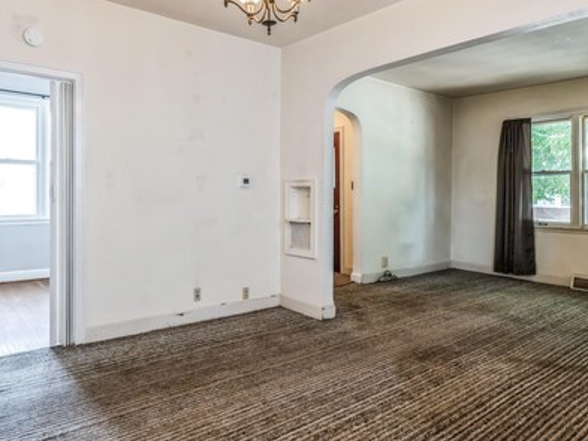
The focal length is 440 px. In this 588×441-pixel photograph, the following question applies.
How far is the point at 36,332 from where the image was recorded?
378 cm

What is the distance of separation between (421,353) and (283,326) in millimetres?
1186

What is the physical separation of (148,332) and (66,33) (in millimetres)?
2519

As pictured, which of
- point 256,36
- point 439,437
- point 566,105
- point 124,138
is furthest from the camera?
point 566,105

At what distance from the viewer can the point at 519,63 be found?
520cm

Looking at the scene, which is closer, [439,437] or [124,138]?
[439,437]

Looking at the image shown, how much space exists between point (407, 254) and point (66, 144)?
16.0 ft

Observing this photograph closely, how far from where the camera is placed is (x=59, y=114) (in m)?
3.32

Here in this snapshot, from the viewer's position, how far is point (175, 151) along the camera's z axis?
12.7ft

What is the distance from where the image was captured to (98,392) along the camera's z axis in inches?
105

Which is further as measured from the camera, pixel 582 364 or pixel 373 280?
pixel 373 280

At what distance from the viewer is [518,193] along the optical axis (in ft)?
21.0

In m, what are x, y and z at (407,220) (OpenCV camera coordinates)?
(1.60, -0.02, 6.58)

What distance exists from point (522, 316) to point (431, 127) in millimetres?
3217

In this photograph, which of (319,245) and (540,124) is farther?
(540,124)

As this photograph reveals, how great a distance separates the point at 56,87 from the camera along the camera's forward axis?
10.9ft

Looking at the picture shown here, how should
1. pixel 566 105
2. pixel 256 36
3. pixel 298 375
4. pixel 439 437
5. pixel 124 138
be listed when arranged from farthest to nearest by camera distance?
pixel 566 105 → pixel 256 36 → pixel 124 138 → pixel 298 375 → pixel 439 437

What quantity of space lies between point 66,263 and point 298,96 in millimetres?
2694

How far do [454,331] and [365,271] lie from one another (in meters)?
2.01

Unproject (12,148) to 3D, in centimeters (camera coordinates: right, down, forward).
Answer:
(-407, -104, 602)

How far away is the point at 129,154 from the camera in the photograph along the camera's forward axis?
3.60 m

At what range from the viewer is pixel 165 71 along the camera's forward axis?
149 inches

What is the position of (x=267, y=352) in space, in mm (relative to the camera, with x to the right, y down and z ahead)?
(-219, 992, 3426)
